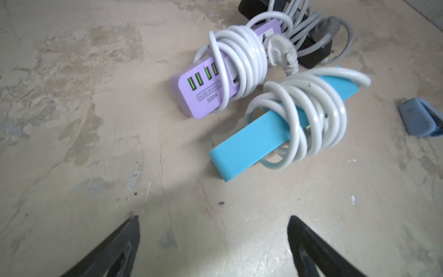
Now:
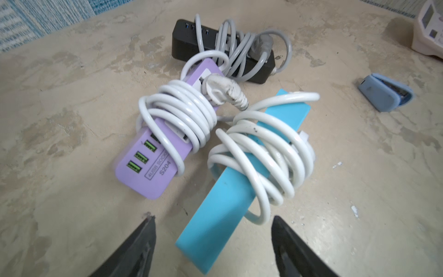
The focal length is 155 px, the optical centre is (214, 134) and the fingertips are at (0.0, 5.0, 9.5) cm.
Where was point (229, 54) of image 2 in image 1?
[293, 26]
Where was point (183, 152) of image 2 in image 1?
[230, 91]
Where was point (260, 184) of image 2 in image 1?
[297, 130]
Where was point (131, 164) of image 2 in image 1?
[190, 81]
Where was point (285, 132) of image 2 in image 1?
[335, 96]
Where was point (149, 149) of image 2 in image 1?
[206, 75]
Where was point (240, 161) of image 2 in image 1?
[287, 107]
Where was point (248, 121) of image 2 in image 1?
[302, 80]
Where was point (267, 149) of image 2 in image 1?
[314, 105]
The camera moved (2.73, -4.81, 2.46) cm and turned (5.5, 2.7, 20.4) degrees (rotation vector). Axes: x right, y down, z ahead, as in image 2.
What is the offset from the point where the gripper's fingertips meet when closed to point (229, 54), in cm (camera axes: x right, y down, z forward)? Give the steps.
In image 1: (293, 26)
Lens distortion: small
Without the rotation = (293, 26) rotated by (-5.5, -2.7, -20.4) degrees = (243, 31)
Parallax in y = 31 - 54 = -23 px
Pixels from centre = 31 - 134 = -103 px
Depth = (focal length × move down - pixels from centre × move ahead) / parallax = (155 × (-4.81) - (-103) × 2.46) / (-23) = (-745.55 - (-253.38)) / (-23) = -492.17 / (-23) = 21.4 cm
Right of the camera ≈ 2.1 cm
Down from the camera ≈ -10.3 cm
From the fingertips = (right, down, depth) - fingertips = (2.1, -10.3, 21.4) - (0.0, 5.0, 9.5) = (2.1, -15.3, 11.9) cm
Between the fingers? no
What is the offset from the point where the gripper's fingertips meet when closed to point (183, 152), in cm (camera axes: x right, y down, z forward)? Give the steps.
In image 1: (230, 91)
Lens distortion: small
Without the rotation = (230, 91) rotated by (-5.5, -2.7, -20.4) degrees = (210, 105)
Parallax in y = 105 - 152 = -47 px
Pixels from centre = 105 - 134 = -29 px
Depth = (focal length × move down - pixels from centre × move ahead) / parallax = (155 × (-4.81) - (-29) × 2.46) / (-47) = (-745.55 - (-71.34)) / (-47) = -674.21 / (-47) = 14.3 cm
Right of the camera = (x - centre x) × depth / focal length = (183 - 214) × 14.3 / 155 = -2.9 cm
Down from the camera = (y - centre y) × depth / focal length = (152 - 134) × 14.3 / 155 = 1.7 cm
From the fingertips = (right, down, depth) - fingertips = (-2.9, 1.7, 14.3) - (0.0, 5.0, 9.5) = (-2.9, -3.3, 4.8) cm
Between the fingers? no
